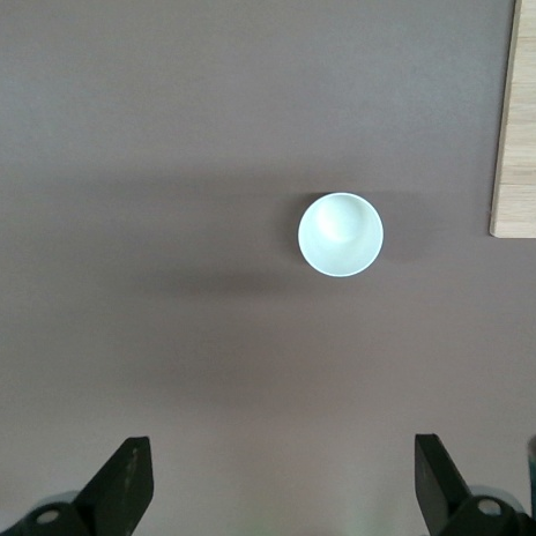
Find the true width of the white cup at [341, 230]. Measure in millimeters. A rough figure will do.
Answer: 77 mm
